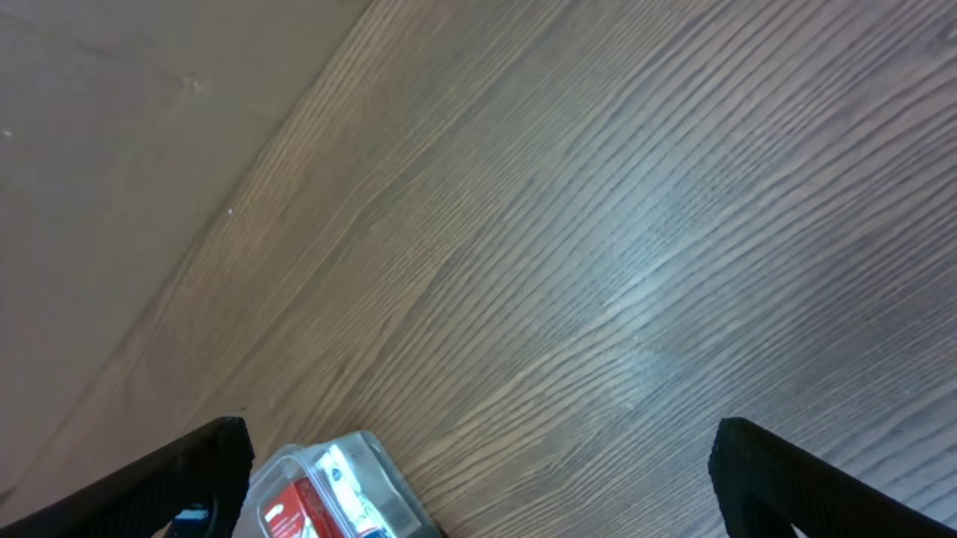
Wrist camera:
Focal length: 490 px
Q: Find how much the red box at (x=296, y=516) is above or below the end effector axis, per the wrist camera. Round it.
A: down: 31 cm
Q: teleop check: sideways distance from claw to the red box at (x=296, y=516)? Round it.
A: left: 16 cm
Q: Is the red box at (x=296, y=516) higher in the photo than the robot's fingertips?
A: no
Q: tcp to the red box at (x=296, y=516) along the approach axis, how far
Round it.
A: 23 cm
